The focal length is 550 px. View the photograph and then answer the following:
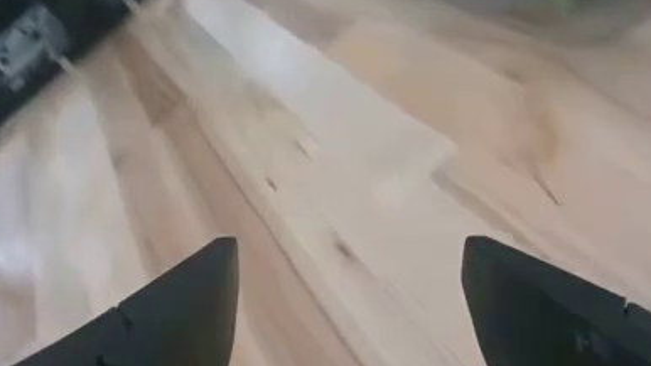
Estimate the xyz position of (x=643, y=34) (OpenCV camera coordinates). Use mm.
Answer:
(140, -66, 245)

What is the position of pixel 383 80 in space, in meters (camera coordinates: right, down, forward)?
(0.033, -0.060, 0.318)

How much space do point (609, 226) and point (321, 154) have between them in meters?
0.152

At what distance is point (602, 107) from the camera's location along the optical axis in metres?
0.233

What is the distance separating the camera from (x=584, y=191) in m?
0.216

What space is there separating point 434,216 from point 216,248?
0.160 m

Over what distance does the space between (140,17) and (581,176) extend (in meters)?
0.530

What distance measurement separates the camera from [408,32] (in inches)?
13.08

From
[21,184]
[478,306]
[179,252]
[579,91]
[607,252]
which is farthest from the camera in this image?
[21,184]

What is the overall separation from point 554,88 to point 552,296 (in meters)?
0.197

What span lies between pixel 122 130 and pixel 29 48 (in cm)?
31.3

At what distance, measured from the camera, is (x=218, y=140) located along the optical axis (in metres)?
0.371

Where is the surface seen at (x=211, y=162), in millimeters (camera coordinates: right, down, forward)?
(-76, -14, 359)

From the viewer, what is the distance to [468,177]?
0.248 meters

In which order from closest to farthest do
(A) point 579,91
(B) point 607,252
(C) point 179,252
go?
(B) point 607,252 < (A) point 579,91 < (C) point 179,252

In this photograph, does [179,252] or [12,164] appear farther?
[12,164]

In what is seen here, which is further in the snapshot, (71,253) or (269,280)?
(71,253)

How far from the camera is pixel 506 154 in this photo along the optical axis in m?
0.244

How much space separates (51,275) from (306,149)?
0.687ft

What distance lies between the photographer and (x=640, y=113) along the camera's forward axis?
0.734 feet

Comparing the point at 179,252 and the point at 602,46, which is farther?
the point at 179,252

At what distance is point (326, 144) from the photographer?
1.016 feet

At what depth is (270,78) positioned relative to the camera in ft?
1.260
